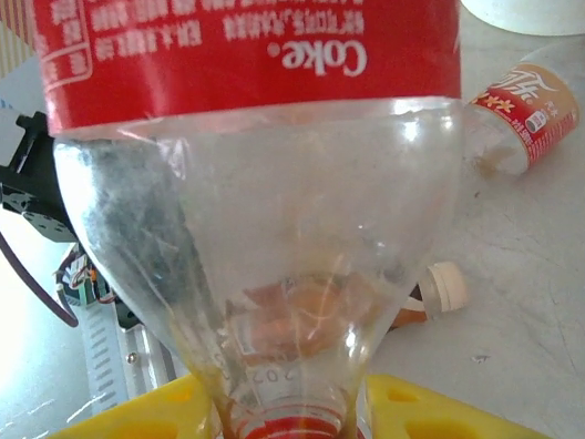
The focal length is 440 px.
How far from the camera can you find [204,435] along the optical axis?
65 millimetres

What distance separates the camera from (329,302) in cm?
6.8

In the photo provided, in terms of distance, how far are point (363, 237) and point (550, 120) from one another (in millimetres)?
274

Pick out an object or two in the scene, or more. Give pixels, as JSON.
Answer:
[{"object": "clear Coke bottle", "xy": [269, 223]}]

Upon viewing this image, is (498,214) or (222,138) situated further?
(498,214)

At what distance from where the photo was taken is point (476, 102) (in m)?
0.30

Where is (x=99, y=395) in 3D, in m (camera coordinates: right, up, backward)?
(-0.175, -0.159, -0.383)

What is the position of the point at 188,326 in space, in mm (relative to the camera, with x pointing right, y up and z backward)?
(-17, -17, -70)

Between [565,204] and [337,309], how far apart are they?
29.8 centimetres

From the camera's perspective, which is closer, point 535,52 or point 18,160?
point 18,160

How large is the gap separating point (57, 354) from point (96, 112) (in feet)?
1.46

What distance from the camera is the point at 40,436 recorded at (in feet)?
1.26

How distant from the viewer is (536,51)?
1.207 feet

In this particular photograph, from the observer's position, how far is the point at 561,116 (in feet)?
0.94

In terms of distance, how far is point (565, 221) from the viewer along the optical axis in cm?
29.8

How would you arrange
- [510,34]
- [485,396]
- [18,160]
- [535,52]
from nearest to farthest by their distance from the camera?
[485,396] → [18,160] → [535,52] → [510,34]

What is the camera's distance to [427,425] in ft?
0.23

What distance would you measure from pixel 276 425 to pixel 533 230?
0.29 metres
